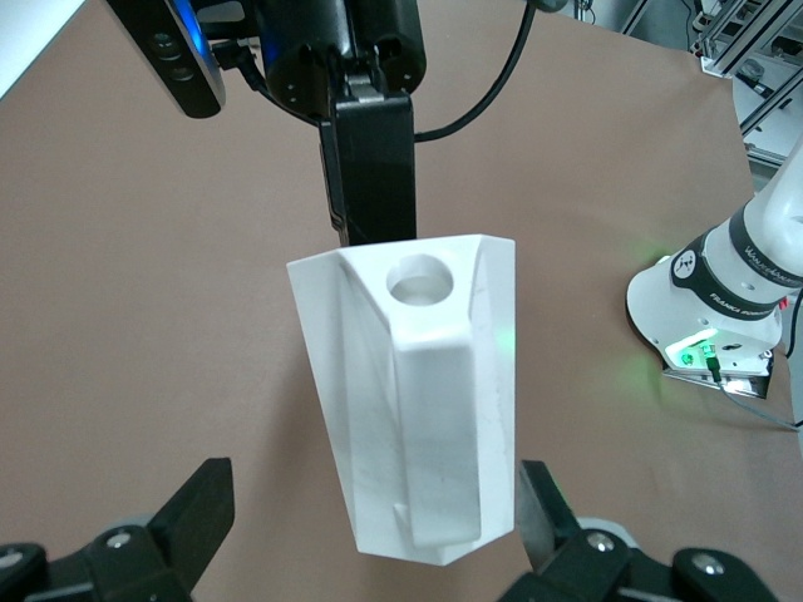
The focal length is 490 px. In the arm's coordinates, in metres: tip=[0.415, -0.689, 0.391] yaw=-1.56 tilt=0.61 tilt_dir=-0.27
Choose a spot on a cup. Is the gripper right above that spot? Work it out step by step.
Cup: at (413, 389)
Spot straight below the gripper: (360, 505)
Error right in the picture ≈ 0.009 m
Error up in the picture ≈ 0.028 m
Picture right, in the arm's axes = (cos(yaw), sin(yaw)) = (cos(-1.56), sin(-1.56)) = (0.011, -1.000)
Picture up, in the arm's axes = (-sin(yaw), cos(yaw)) = (1.000, 0.011)
Move = error right · picture right + error up · picture up = 0.009 · (0.011, -1.000) + 0.028 · (1.000, 0.011) = (0.028, -0.009) m
Goal = tip + move = (0.415, -0.689) + (0.028, -0.009) = (0.443, -0.698) m
Length of the move = √(0.028² + (-0.009)²) = 0.029 m
Lined up (within 0.02 m)? 0.029 ≥ 0.02, so no
